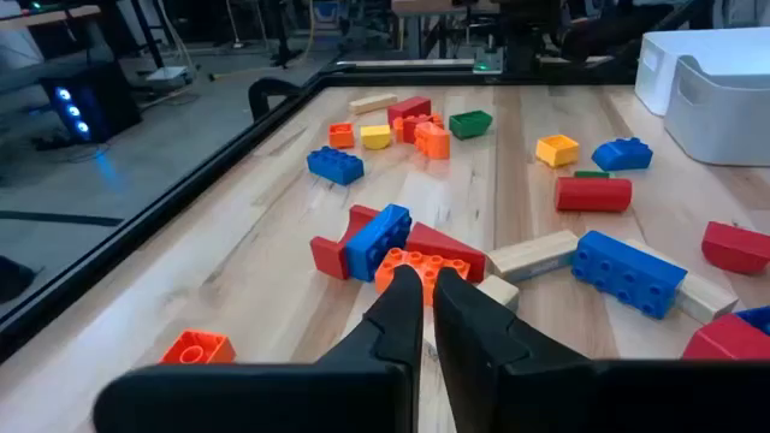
Query: How far is the fingertip position from the red block seen at <428, 241>?
A) 19 cm B) 27 cm
Result: A)
Query: How far back from the lens is the red cylinder seen at <597, 194>?
A) 13 cm B) 35 cm C) 21 cm D) 56 cm
Result: B)
Query: gripper pushed 30 cm where it points... still short of the long blue block seen at <629, 274>?
A) No B) Yes
Result: A)
Query: Estimate the left/right move needed to align the gripper with the long blue block seen at <629, 274>.
A) left 15 cm B) right 15 cm
Result: B)
Query: Do we move right or left to line up with the red cylinder seen at <597, 194>?
A) left B) right
Result: B)
